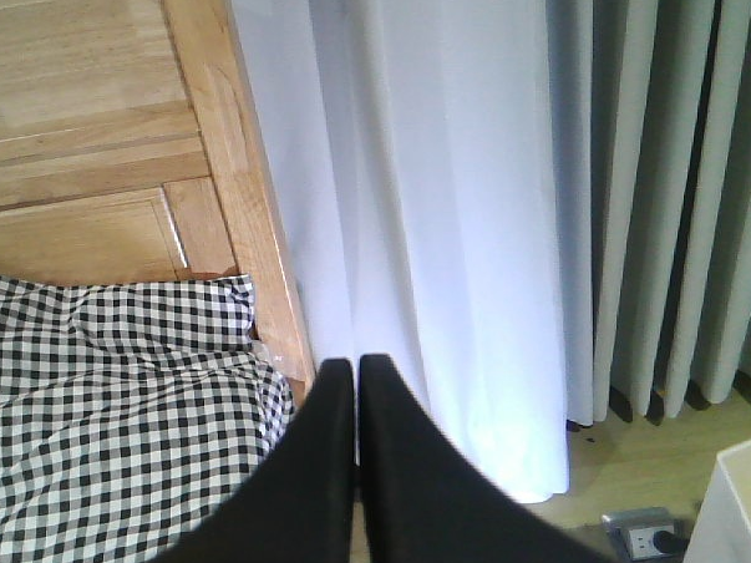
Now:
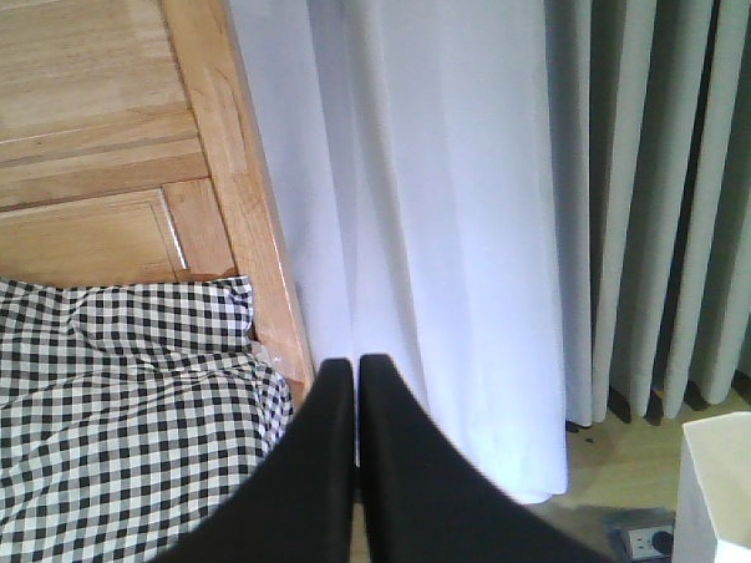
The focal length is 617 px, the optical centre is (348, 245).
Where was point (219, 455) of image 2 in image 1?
[220, 454]
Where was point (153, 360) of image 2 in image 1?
[154, 359]
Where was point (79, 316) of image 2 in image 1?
[79, 315]
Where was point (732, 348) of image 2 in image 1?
[734, 347]
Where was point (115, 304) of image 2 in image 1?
[115, 303]
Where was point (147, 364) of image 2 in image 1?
[148, 363]
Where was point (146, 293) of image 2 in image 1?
[147, 292]
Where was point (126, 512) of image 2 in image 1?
[126, 511]
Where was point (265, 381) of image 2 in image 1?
[266, 380]
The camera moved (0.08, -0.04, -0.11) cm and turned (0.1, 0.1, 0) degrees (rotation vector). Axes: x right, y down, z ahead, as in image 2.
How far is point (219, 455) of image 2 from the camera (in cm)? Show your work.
Match in image 1: (220, 454)
Lens distortion: small
With the camera's turn undone = (220, 454) rotated by (-0.1, -0.1, 0) degrees = (219, 455)
Parallax in x = 219 − 219 = 0 px, too small to triangulate
Estimated depth ≈ 66.8 cm
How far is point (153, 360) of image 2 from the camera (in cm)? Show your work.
Match in image 1: (154, 359)
Lens distortion: small
With the camera's turn undone = (154, 359) rotated by (-0.1, -0.1, 0) degrees = (153, 360)
Parallax in x = 153 − 153 = 0 px, too small to triangulate
Estimated depth ≈ 80.0 cm
